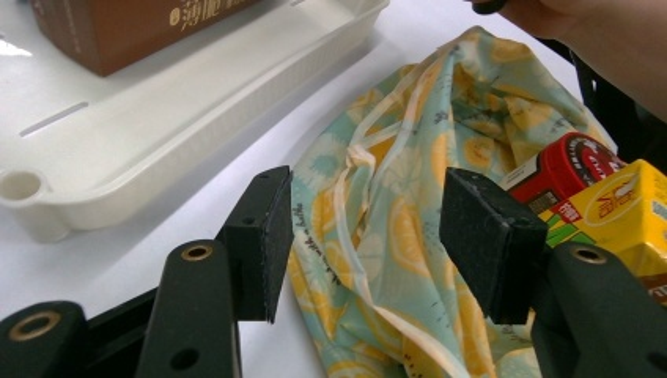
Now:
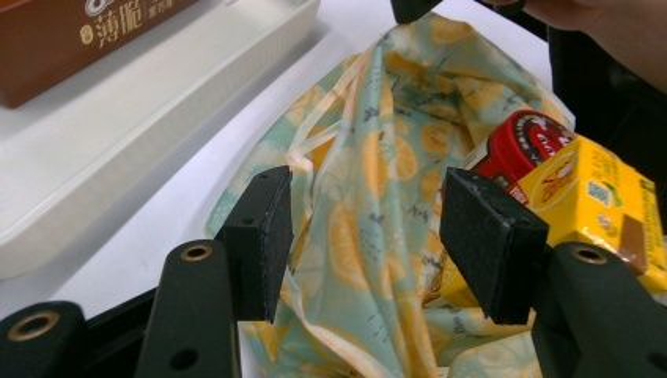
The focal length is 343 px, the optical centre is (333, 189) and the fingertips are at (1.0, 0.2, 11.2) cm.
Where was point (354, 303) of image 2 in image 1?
[417, 289]
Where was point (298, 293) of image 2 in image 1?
[363, 274]
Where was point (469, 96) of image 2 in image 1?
[517, 115]
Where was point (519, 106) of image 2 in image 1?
[568, 129]
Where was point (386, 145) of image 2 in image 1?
[449, 148]
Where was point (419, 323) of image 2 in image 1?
[477, 316]
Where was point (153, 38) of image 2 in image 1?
[226, 27]
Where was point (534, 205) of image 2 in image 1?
[589, 220]
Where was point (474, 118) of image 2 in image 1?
[519, 137]
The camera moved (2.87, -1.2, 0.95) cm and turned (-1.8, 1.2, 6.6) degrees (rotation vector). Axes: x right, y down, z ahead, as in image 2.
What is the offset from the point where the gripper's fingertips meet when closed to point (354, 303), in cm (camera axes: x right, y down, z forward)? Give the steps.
Match in image 1: (417, 289)
Lens distortion: small
Without the rotation = (417, 289) rotated by (1.8, -1.2, -6.6) degrees = (419, 267)
Shift in x = 419 − 354 = 65 px
Pixels from centre = 419 − 333 = 86 px
Depth = (focal length × move right − pixels from centre × move ahead) ÷ shift = (343 × 2.87 − 86 × 0.95) ÷ 65 = (984.41 − 81.7) ÷ 65 = 902.71 ÷ 65 = 13.9 cm
Right of the camera = (x − centre x) × depth ÷ focal length = (354 − 333) × 13.9 ÷ 343 = 0.9 cm
Down from the camera = (y − centre y) × depth ÷ focal length = (303 − 189) × 13.9 ÷ 343 = 4.6 cm
Offset = (right, down, depth) − fingertips = (0.9, 4.6, 13.9) − (1.0, 0.2, 11.2) = (-0.1, 4.4, 2.7) cm
Between the fingers? no
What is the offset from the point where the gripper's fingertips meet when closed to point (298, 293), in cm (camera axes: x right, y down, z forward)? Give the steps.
Match in image 1: (363, 274)
Lens distortion: small
Without the rotation = (363, 274) rotated by (1.8, -1.2, -6.6) degrees = (364, 259)
Shift in x = 364 − 298 = 66 px
Pixels from centre = 364 − 333 = 31 px
Depth = (focal length × move right − pixels from centre × move ahead) ÷ shift = (343 × 2.87 − 31 × 0.95) ÷ 66 = (984.41 − 29.45) ÷ 66 = 954.96 ÷ 66 = 14.5 cm
Right of the camera = (x − centre x) × depth ÷ focal length = (298 − 333) × 14.5 ÷ 343 = -1.5 cm
Down from the camera = (y − centre y) × depth ÷ focal length = (293 − 189) × 14.5 ÷ 343 = 4.4 cm
Offset = (right, down, depth) − fingertips = (-1.5, 4.4, 14.5) − (1.0, 0.2, 11.2) = (-2.5, 4.2, 3.3) cm
Between the fingers? no
